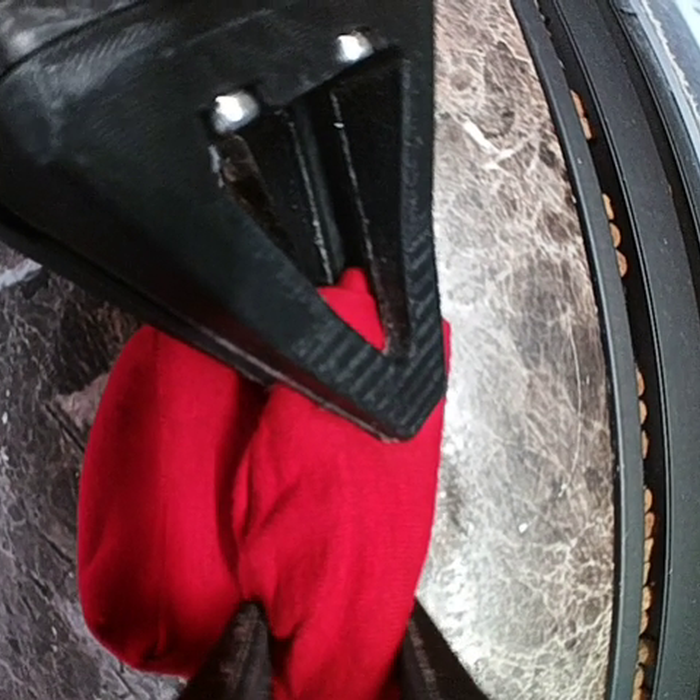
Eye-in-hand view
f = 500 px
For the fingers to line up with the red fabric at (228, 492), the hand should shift 0.019 m left.
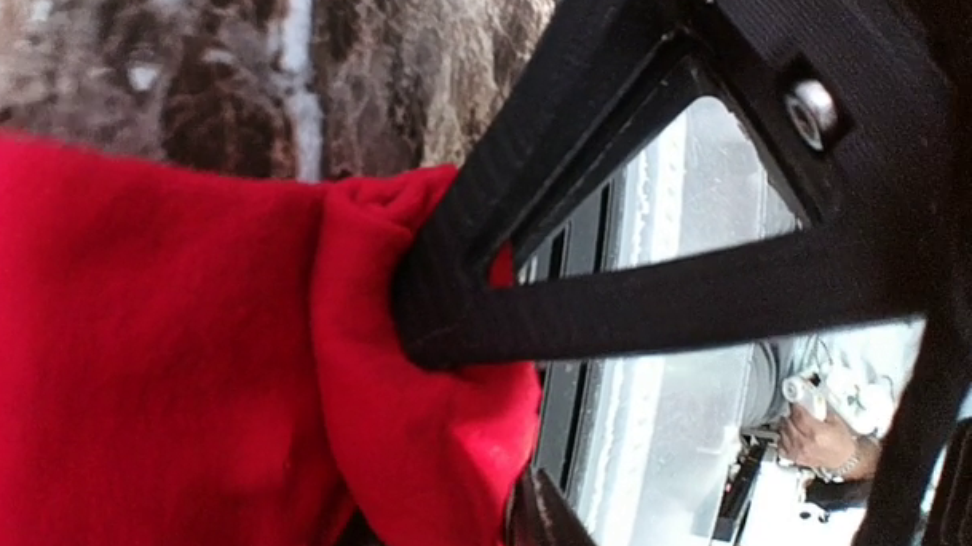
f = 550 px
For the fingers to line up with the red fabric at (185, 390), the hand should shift 0.035 m left.
